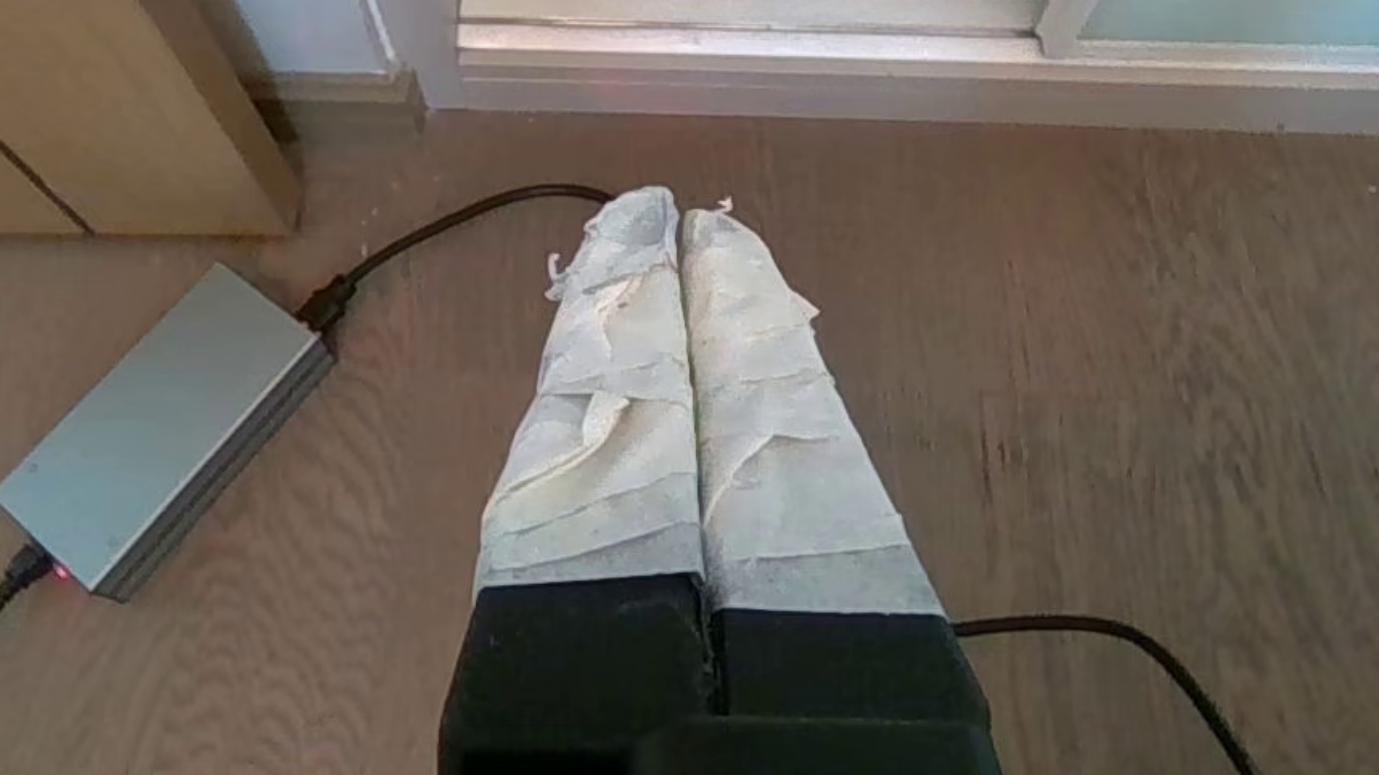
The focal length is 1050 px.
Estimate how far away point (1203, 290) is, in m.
0.762
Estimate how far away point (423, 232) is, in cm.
80.5
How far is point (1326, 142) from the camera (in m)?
0.809
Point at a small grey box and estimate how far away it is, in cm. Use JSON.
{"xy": [135, 462], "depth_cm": 67.9}
